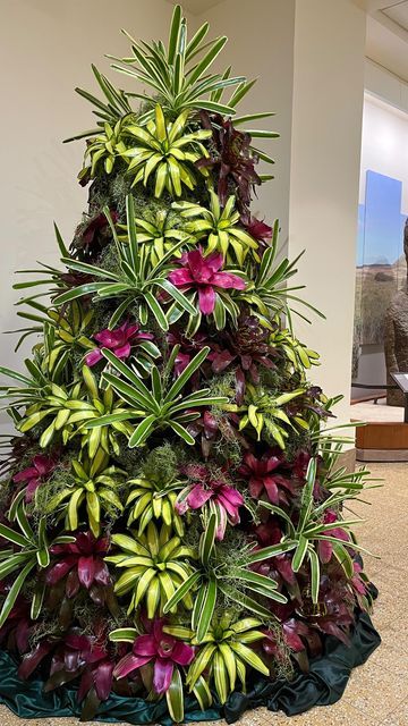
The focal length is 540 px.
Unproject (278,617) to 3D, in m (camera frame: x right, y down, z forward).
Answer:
(0.25, 0.87, 1.83)

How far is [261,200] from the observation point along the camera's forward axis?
331cm

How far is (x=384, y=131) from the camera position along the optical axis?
19.4ft

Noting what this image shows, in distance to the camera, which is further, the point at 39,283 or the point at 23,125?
the point at 23,125

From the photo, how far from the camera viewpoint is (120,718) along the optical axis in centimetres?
164

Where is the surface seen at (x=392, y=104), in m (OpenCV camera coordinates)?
(1.88, -2.57, 5.35)

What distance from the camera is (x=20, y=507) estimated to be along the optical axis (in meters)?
1.79

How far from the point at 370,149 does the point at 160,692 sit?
5.65 m

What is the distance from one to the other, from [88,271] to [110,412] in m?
0.47

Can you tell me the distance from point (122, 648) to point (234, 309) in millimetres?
1157

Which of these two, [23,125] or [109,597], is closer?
[109,597]

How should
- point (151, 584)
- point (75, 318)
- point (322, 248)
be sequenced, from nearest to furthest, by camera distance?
point (151, 584)
point (75, 318)
point (322, 248)

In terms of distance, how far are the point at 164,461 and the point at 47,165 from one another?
201cm

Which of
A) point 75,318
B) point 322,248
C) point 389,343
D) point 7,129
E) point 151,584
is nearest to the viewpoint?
point 151,584

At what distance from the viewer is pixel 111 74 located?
3.21 m

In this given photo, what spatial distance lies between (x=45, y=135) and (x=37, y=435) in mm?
1837

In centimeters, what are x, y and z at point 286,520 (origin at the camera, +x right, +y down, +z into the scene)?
(28, 54, 185)

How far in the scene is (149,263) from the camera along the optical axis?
181 centimetres

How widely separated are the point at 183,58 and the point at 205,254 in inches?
28.2

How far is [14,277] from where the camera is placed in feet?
9.37

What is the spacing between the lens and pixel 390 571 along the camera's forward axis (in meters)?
2.66

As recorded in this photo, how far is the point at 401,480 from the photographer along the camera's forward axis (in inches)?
161

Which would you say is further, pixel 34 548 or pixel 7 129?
pixel 7 129
